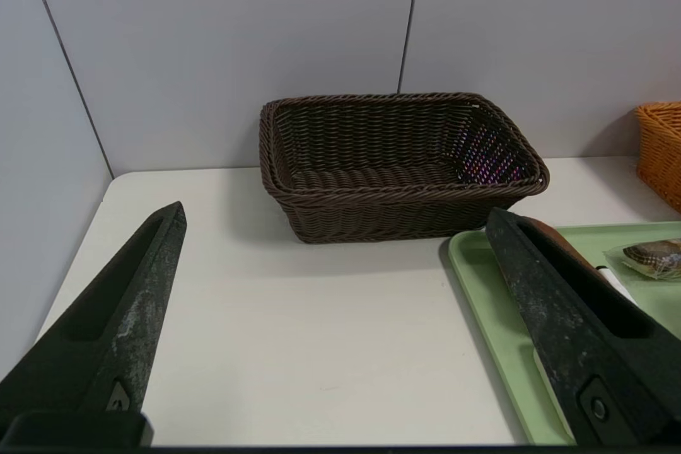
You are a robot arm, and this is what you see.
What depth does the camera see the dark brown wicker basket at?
58.0 centimeters.
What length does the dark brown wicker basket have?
30.0 centimeters.
